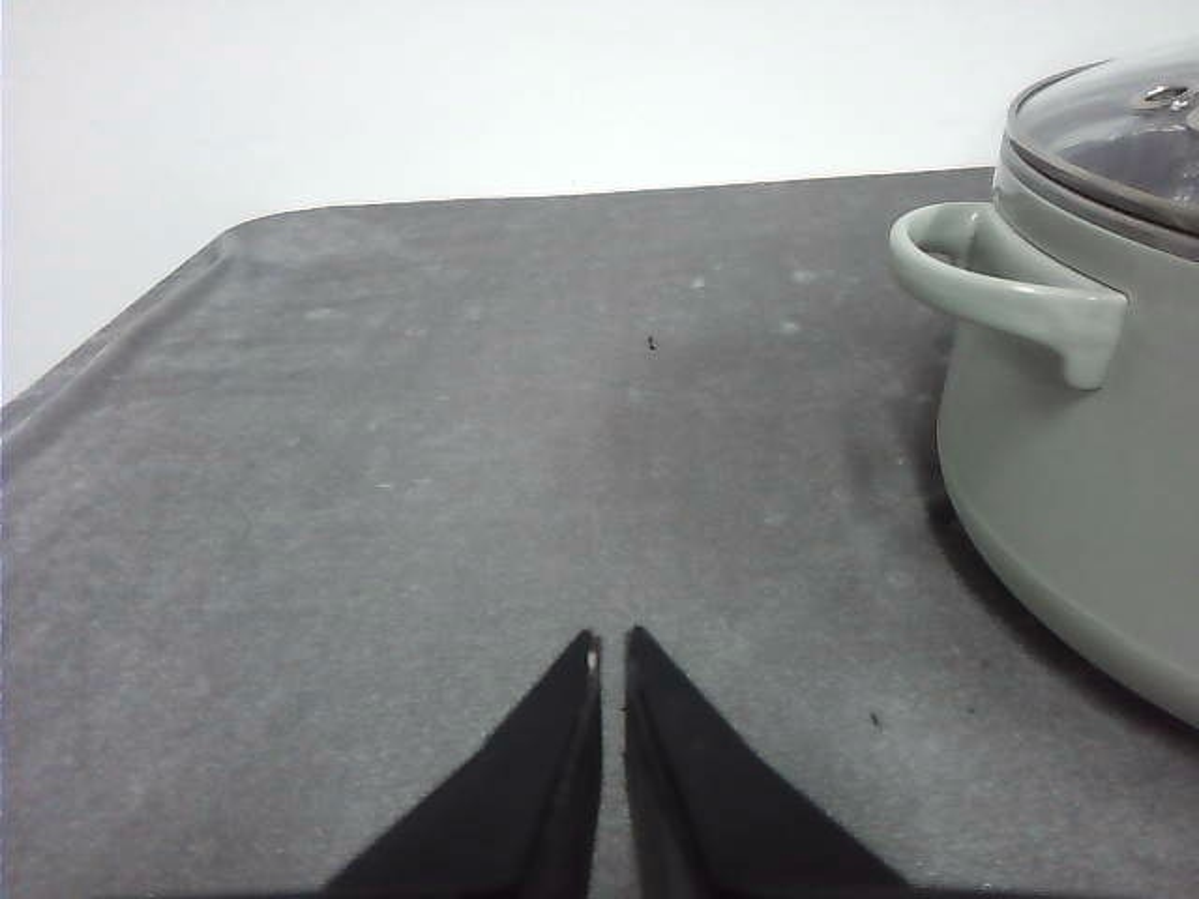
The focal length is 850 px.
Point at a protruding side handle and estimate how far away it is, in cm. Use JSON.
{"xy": [1063, 309], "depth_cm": 20.1}
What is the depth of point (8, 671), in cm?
29.6
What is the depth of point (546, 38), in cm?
66.6
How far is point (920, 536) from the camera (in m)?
0.323
